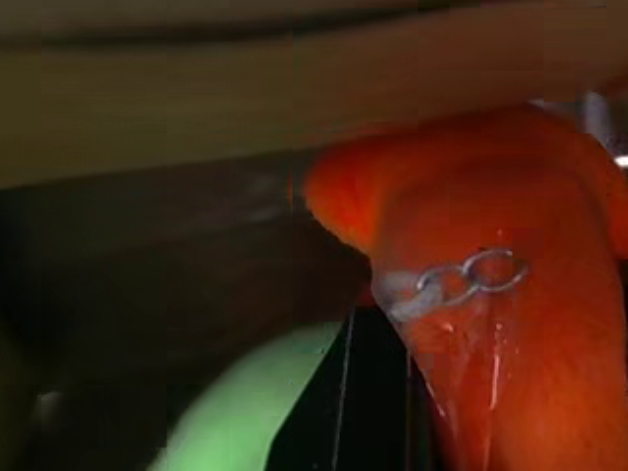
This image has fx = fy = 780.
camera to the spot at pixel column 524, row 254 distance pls The depth is 2.9 inches.
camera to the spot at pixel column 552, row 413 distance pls The depth is 2.5 inches.
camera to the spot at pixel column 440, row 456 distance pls The depth is 2.7 inches.
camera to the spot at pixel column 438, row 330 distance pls The depth is 2.8 inches.
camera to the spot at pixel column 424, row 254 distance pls The depth is 3.0 inches.
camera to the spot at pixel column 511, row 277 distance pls The depth is 2.8 inches.
